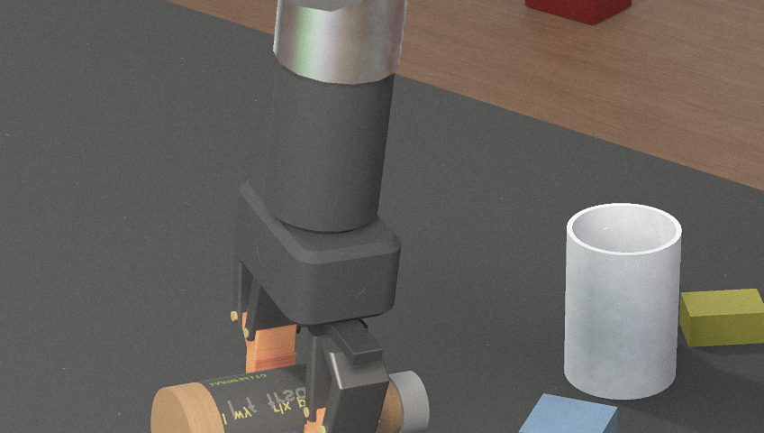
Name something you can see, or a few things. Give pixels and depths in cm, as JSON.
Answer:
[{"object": "block", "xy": [722, 317], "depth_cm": 143.0}]

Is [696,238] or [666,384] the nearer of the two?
[666,384]

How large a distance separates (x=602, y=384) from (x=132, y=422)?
0.269 metres

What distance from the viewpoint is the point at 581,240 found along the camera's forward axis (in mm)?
1396

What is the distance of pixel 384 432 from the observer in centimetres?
109.6

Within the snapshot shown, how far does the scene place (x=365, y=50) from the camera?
0.980 metres

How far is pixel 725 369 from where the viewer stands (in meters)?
1.413

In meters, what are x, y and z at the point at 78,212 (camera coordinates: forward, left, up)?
(1.613, 0.203, 0.003)

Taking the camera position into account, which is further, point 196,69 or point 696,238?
point 196,69

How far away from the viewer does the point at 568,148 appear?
168.9 centimetres

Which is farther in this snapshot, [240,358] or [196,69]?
[196,69]

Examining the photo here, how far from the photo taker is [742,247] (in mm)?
1550

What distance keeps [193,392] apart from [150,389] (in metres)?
0.347

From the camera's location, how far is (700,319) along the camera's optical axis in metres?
1.429

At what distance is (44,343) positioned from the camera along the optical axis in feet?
4.775

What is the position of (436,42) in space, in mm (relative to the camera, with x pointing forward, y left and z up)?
(3973, -90, 285)

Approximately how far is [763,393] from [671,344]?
0.060 metres

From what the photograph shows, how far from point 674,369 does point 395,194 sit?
0.298 metres
